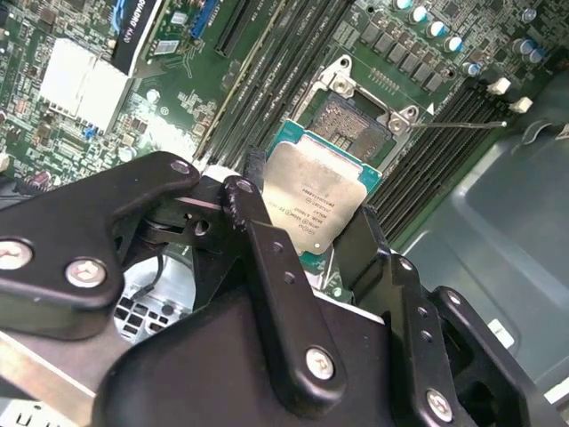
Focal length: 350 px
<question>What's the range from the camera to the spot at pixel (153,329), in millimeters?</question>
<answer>300 mm</answer>
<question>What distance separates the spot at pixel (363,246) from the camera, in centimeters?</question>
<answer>13 cm</answer>
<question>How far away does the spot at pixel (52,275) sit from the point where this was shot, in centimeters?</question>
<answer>6 cm</answer>
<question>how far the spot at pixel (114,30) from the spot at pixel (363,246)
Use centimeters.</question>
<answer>20 cm</answer>
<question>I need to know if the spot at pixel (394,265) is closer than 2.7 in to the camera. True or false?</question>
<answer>false</answer>
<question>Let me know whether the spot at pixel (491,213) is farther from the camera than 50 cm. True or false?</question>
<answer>false</answer>
